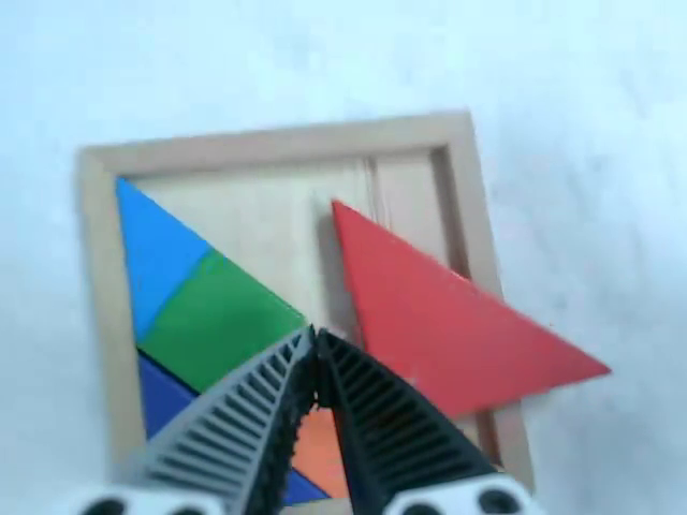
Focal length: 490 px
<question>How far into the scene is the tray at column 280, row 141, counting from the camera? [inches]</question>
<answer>5.8 in</answer>
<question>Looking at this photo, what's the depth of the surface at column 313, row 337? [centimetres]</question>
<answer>12.8 cm</answer>
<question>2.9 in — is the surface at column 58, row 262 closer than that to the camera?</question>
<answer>no</answer>
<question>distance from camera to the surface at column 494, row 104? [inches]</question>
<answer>6.1 in</answer>
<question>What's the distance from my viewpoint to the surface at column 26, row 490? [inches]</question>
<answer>5.5 in</answer>
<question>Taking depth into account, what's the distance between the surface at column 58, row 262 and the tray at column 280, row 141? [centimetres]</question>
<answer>7.5 cm</answer>
